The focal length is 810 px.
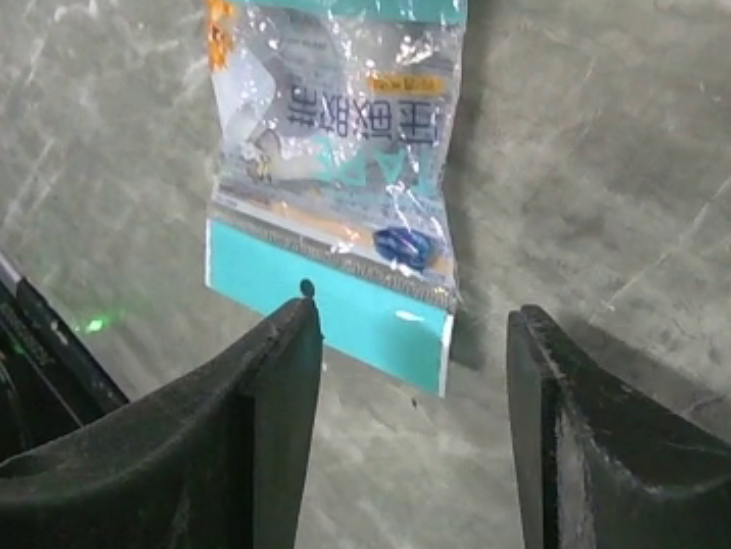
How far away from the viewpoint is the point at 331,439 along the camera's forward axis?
0.711 ft

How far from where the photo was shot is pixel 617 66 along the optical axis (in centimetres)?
13.5

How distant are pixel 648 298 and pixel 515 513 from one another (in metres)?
0.063

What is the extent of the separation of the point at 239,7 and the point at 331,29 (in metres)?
0.025

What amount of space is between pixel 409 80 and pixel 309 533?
13.9 centimetres

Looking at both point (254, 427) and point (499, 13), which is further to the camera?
point (499, 13)

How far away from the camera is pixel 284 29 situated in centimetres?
16.7

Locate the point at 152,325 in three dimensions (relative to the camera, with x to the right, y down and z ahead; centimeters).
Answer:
(-6.6, 1.6, 26.2)

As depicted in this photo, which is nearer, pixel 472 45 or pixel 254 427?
pixel 254 427

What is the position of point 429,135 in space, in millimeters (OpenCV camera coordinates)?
(13, -28, 159)

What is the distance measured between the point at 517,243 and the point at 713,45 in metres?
0.054

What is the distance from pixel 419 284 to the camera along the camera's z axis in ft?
0.561

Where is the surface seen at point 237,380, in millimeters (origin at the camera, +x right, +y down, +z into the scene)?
(-16, 13, 106)

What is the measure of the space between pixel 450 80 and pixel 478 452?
83 millimetres

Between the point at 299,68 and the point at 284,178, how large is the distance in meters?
0.028

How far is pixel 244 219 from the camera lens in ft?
0.668

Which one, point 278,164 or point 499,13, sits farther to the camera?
point 278,164

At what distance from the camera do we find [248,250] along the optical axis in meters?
0.205

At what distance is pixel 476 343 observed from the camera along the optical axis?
6.85 inches

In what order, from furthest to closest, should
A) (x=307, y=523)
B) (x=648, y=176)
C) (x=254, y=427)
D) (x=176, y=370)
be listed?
(x=176, y=370)
(x=307, y=523)
(x=648, y=176)
(x=254, y=427)

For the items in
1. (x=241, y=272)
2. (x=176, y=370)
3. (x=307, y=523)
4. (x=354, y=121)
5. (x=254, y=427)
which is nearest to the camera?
(x=254, y=427)

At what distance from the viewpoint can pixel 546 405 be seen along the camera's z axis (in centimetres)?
9.4

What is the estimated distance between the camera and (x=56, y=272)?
11.63 inches
